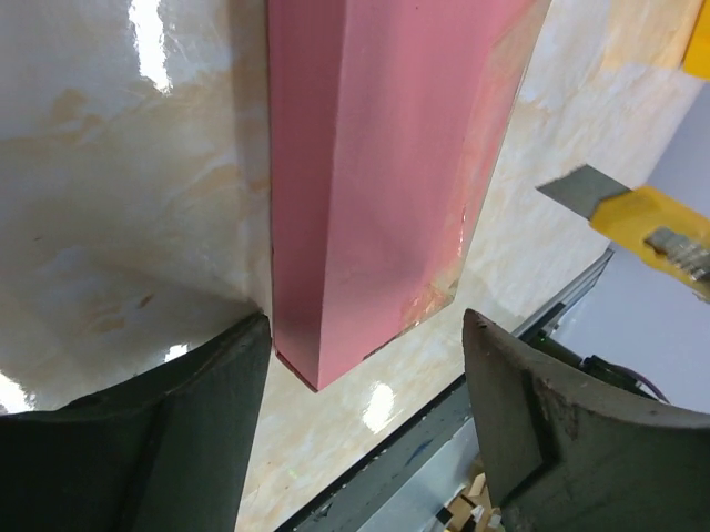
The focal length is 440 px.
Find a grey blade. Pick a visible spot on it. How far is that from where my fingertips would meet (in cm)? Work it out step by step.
Where the fingertips would meet: at (363, 322), depth ≈ 14.9 cm
Grey blade: at (576, 190), depth ≈ 15.1 cm
Forward = object depth − fingertip depth = 15.1 − 14.9 = 0.2 cm
Right of the fingertips ≈ 7.5 cm
Down from the fingertips ≈ -4.6 cm
Total distance = √(forward² + right² + down²) = √(0.2² + 7.5² + (-4.6)²) = 8.8 cm
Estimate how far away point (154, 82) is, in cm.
8.6
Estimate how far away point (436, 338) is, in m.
0.304
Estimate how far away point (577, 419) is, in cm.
6.8
